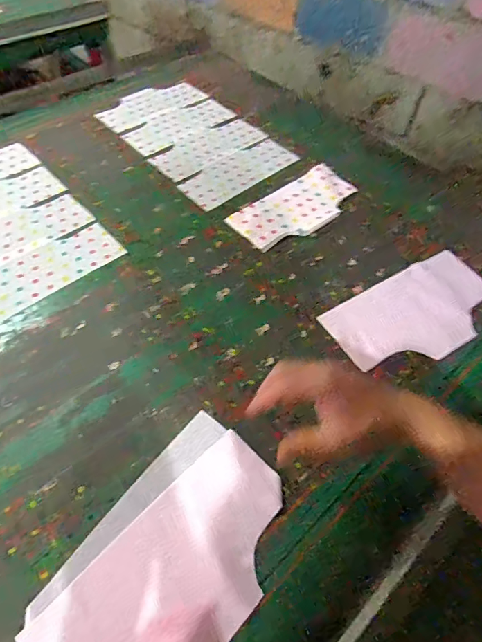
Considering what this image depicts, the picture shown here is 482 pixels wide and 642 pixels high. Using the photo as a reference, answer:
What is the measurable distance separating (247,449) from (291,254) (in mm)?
396

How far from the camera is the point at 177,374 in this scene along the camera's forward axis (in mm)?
617

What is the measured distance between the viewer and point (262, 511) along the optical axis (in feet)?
1.674

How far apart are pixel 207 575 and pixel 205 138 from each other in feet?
3.130

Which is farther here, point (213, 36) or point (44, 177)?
point (213, 36)

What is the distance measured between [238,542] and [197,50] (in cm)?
164.2

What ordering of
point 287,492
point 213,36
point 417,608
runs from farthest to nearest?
1. point 213,36
2. point 287,492
3. point 417,608

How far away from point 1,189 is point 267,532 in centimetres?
85.6

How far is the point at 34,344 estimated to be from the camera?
25.27 inches

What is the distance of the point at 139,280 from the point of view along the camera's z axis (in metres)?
0.728

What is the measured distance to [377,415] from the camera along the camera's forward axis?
0.383m

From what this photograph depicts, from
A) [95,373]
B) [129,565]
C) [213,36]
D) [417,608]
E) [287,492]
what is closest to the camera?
[417,608]

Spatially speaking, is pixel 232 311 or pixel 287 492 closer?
pixel 287 492

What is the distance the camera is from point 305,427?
0.404 metres

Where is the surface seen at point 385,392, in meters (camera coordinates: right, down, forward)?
(0.139, 0.069, 0.389)

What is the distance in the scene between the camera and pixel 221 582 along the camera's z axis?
0.468 meters

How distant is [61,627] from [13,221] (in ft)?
2.303

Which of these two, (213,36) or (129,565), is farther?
(213,36)

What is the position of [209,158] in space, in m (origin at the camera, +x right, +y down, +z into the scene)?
(-0.077, -0.396, 0.985)

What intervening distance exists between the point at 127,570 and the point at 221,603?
4.53 inches

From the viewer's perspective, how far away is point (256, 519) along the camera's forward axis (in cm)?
50.5

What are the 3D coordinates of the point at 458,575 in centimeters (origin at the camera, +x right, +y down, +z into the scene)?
(22.3, 26.1, 41.4)

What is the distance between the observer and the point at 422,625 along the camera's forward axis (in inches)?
16.42
